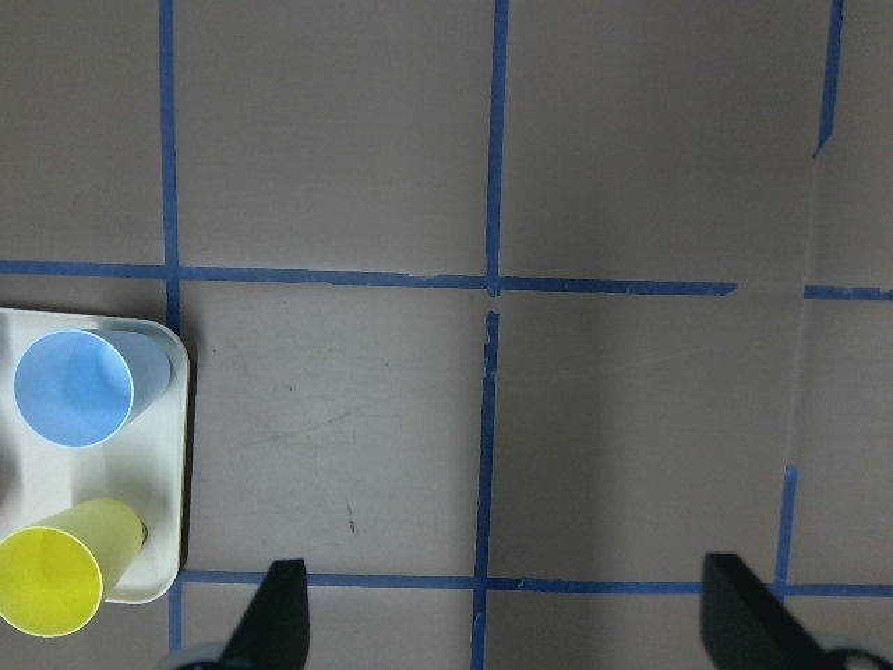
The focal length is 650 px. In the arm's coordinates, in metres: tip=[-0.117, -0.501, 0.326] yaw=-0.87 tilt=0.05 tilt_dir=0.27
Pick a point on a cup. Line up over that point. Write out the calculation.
Cup: pixel (85, 383)
Where the gripper would land: (461, 381)
Error right in the image ≈ -0.272 m
Error up in the image ≈ 0.008 m
Image right, in the arm's axes = (cos(yaw), sin(yaw)) = (cos(-0.87), sin(-0.87)) = (0.645, -0.764)
Image up, in the arm's axes = (-sin(yaw), cos(yaw)) = (0.764, 0.645)
Move = error right · image right + error up · image up = -0.272 · (0.645, -0.764) + 0.008 · (0.764, 0.645) = (-0.169, 0.213) m
New position = tip + move = (-0.117, -0.501) + (-0.169, 0.213) = (-0.286, -0.288) m
Distance to move = √((-0.169)² + 0.213²) = 0.272 m
Already lined up (within 0.02 m)? 0.272 ≥ 0.02, so no
